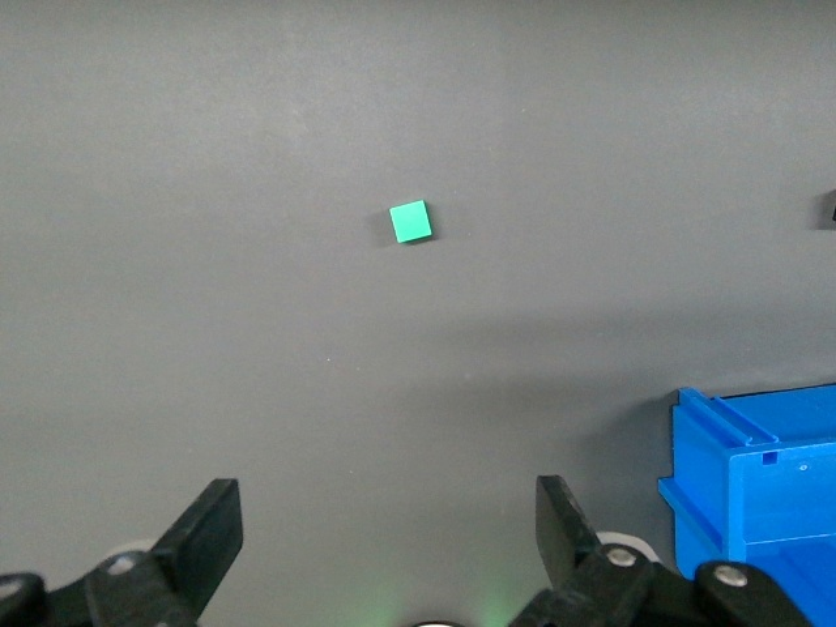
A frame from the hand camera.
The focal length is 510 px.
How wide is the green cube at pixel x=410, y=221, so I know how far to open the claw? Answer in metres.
0.036 m.
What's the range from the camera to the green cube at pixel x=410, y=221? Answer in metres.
0.520 m.
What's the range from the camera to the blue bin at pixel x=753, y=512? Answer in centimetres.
61.6 cm.
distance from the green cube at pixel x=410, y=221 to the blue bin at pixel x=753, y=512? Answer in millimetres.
546 mm.
